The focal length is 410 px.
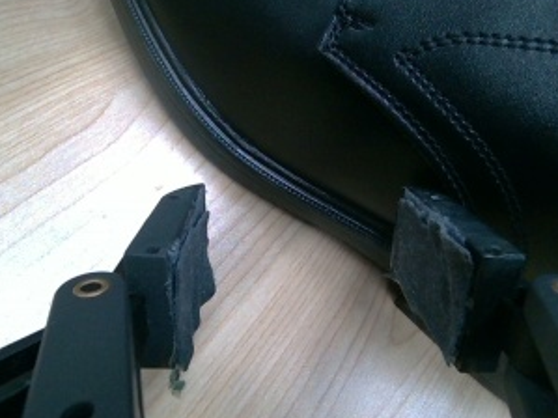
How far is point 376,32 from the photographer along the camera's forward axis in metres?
0.10

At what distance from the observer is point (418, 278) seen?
9.2cm

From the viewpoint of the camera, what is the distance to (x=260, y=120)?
0.424 ft

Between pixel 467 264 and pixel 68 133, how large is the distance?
12.3cm

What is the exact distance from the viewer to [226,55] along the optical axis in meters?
0.12

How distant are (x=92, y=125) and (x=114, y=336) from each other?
9.8cm

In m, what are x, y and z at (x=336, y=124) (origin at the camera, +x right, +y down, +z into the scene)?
(0.017, -0.025, 0.118)

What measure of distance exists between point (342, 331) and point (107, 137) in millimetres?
103

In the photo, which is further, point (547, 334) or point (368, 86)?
point (368, 86)

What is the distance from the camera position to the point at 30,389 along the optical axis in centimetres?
4.9

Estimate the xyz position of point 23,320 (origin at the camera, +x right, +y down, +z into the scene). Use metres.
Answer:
(-0.071, 0.031, 0.108)

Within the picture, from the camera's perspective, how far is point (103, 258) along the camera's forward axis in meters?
0.12

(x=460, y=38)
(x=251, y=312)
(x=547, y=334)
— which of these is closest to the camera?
(x=547, y=334)

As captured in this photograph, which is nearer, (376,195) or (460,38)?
(460,38)

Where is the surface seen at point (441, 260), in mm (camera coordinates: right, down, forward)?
(32, 10, 83)

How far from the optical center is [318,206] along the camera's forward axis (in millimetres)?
135

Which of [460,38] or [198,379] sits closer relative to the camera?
[460,38]

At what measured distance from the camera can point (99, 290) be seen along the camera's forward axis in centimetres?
6.9

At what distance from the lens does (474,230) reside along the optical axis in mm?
79

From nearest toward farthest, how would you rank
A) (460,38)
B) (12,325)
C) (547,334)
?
(547,334), (460,38), (12,325)

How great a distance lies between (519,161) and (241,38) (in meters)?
0.08

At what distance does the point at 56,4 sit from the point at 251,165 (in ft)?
0.32

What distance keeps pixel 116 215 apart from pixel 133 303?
6.3cm
